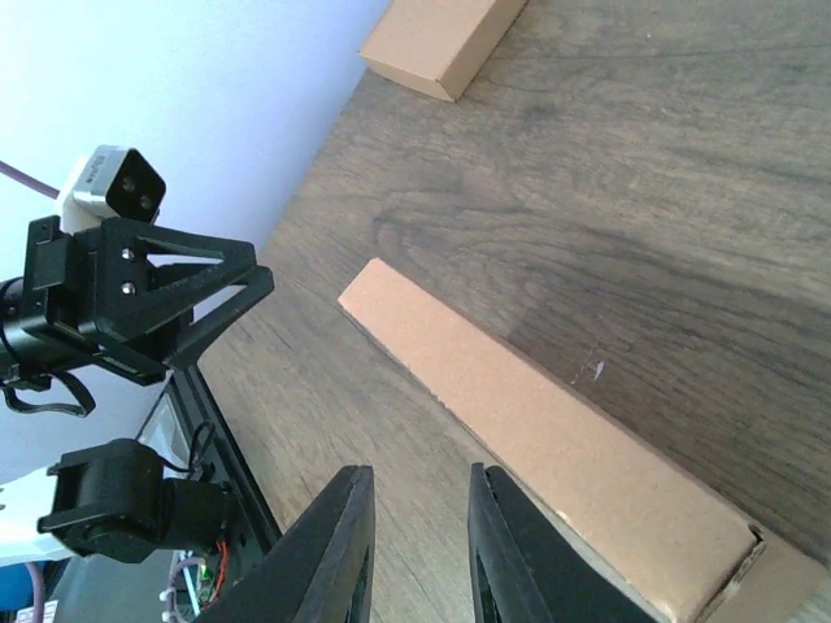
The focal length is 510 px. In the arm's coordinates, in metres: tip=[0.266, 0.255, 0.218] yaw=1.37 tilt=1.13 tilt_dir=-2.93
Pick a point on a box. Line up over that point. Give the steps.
Box: pixel (703, 563)
Going straight down, the gripper lands at: (582, 532)
Offset right in the picture ≈ 0.027 m
Offset up in the picture ≈ -0.009 m
Picture right, in the arm's axes = (cos(yaw), sin(yaw)) = (cos(1.37), sin(1.37)) = (0.199, 0.980)
Picture up, in the arm's axes = (-sin(yaw), cos(yaw)) = (-0.980, 0.199)
Move = offset right × picture right + offset up × picture up = 0.027 × (0.199, 0.980) + (-0.009) × (-0.980, 0.199) = (0.014, 0.025) m
Target = tip + move = (0.266, 0.255) + (0.014, 0.025) = (0.280, 0.280) m
Distance to move = √(0.014² + 0.025²) = 0.029 m
Lined up to begin with (within 0.02 m)? 0.029 ≥ 0.02, so no
